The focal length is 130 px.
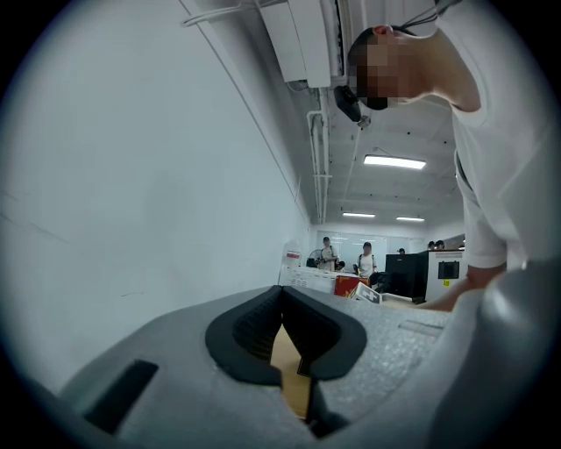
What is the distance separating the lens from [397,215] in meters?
4.745

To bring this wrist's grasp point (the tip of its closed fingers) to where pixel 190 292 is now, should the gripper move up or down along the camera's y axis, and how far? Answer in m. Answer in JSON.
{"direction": "down", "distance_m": 0.320}

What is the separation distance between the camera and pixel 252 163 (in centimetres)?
104.3

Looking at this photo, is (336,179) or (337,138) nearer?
(337,138)

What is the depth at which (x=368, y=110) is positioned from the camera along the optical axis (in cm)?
169.5

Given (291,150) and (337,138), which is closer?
(291,150)

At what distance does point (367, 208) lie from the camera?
198.13 inches

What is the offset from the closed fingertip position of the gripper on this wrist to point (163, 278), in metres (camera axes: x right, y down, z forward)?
(-0.519, 0.193, 0.334)

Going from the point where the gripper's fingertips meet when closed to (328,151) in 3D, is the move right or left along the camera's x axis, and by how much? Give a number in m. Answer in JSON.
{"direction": "right", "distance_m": 0.768}

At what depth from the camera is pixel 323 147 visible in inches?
75.00

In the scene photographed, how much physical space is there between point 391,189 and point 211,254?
17.753 feet

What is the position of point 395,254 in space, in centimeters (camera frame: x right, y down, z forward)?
(134.9, 38.1, 123.9)

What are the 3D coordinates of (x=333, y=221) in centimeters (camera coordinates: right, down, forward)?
(231.0, -3.6, 551.1)

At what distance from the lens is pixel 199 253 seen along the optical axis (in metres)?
0.641

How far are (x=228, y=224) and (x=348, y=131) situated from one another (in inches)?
117.38

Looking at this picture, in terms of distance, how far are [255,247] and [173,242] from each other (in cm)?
79.4

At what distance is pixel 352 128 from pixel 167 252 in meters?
3.318

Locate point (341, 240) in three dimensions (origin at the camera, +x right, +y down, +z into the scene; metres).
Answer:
(2.547, 0.770, 5.202)

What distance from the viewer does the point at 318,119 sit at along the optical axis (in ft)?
5.111

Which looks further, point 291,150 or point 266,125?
point 291,150

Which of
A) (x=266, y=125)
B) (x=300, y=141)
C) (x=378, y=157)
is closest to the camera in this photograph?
(x=266, y=125)

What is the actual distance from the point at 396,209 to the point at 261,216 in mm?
6175

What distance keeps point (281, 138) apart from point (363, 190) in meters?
3.965

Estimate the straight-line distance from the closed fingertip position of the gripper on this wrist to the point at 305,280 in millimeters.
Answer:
703

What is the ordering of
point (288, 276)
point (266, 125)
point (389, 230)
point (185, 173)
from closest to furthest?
point (185, 173), point (288, 276), point (266, 125), point (389, 230)

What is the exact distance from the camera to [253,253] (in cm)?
121.0

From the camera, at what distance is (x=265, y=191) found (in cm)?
131.9
